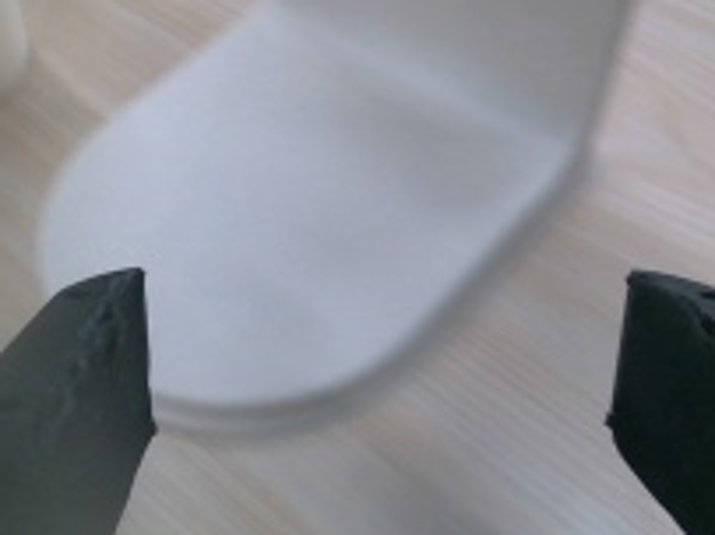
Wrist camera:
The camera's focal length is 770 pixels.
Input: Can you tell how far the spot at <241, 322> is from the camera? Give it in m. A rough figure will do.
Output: 0.16 metres or so.
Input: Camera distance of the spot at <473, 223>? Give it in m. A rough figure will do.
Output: Roughly 0.18 metres from the viewpoint.
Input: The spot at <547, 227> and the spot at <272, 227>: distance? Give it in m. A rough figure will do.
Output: 0.07 metres
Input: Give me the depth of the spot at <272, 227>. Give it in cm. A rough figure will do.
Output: Depth: 18 centimetres.
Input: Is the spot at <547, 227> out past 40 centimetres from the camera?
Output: No
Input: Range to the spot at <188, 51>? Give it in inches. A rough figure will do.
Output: Around 9 inches.
